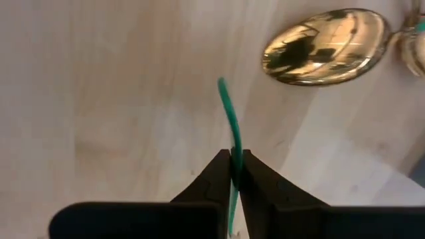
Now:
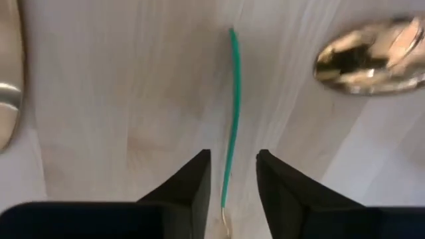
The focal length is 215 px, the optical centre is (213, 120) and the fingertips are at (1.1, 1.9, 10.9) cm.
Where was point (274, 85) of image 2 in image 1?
[226, 80]
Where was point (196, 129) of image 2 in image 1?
[149, 129]
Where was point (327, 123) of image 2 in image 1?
[281, 114]
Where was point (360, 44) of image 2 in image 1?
[304, 37]
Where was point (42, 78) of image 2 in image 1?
out of view
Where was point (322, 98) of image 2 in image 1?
[274, 90]
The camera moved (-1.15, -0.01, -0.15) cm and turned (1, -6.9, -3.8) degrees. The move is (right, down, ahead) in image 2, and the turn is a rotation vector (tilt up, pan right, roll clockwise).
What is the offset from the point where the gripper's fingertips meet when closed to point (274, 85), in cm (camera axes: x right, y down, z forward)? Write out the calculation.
Match in image 1: (226, 80)
Lens distortion: small
Without the rotation = (226, 80) rotated by (-1, 6.9, 3.8) degrees = (255, 85)
Disparity in x = 255 − 274 = -19 px
Pixels from centre = 255 − 213 = 42 px
Depth = (focal length × move right − pixels from centre × move ahead) ÷ disparity = (215 × (-1.15) − 42 × (-0.15)) ÷ (-19) = (-247.25 − (-6.3)) ÷ (-19) = -240.95 ÷ (-19) = 12.7 cm
Right of the camera = (x − centre x) × depth ÷ focal length = (274 − 213) × 12.7 ÷ 215 = 3.6 cm
Down from the camera = (y − centre y) × depth ÷ focal length = (85 − 120) × 12.7 ÷ 215 = -2.1 cm
Offset = (right, down, depth) − fingertips = (3.6, -2.1, 12.7) − (1.1, 1.9, 10.9) = (2.5, -4.0, 1.8) cm
Would the fingertips close on that exact spot? no
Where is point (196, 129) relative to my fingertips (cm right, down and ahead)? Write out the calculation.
Match in image 1: (149, 129)
Lens distortion: small
Without the rotation = (149, 129) rotated by (-1, 6.9, 3.8) degrees = (176, 129)
Disparity in x = 176 − 196 = -20 px
Pixels from centre = 176 − 213 = -37 px
Depth = (focal length × move right − pixels from centre × move ahead) ÷ disparity = (215 × (-1.15) − (-37) × (-0.15)) ÷ (-20) = (-247.25 − 5.55) ÷ (-20) = -252.8 ÷ (-20) = 12.6 cm
Right of the camera = (x − centre x) × depth ÷ focal length = (196 − 213) × 12.6 ÷ 215 = -1.0 cm
Down from the camera = (y − centre y) × depth ÷ focal length = (129 − 120) × 12.6 ÷ 215 = 0.5 cm
Offset = (right, down, depth) − fingertips = (-1.0, 0.5, 12.6) − (1.1, 1.9, 10.9) = (-2.1, -1.4, 1.7) cm
Would the fingertips close on that exact spot? no
